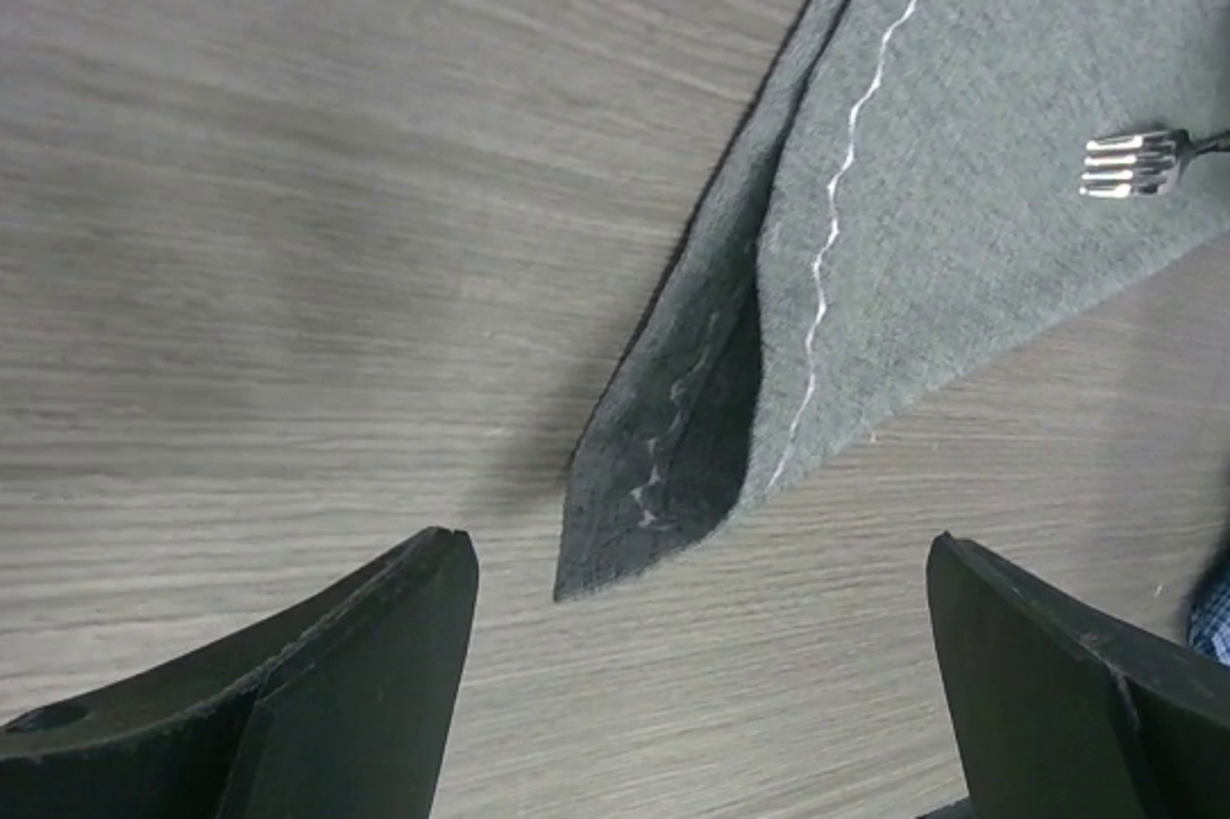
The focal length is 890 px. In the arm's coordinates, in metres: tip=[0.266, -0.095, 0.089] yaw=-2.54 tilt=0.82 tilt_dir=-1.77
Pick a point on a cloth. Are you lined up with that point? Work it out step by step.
Cloth: pixel (890, 228)
Where the gripper would land if lowered straight down: (496, 431)
Error right in the picture ≈ 0.130 m
Error up in the picture ≈ 0.038 m
Picture right, in the arm's axes = (cos(yaw), sin(yaw)) = (cos(-2.54), sin(-2.54)) = (-0.824, -0.566)
Picture up, in the arm's axes = (-sin(yaw), cos(yaw)) = (0.566, -0.824)
Move = error right * picture right + error up * picture up = 0.130 * (-0.824, -0.566) + 0.038 * (0.566, -0.824) = (-0.086, -0.105) m
Goal = tip + move = (0.266, -0.095) + (-0.086, -0.105) = (0.180, -0.200) m
Length of the move = sqrt((-0.086)^2 + (-0.105)^2) = 0.136 m
Lined up (within 0.02 m)? 0.136 >= 0.02, so no
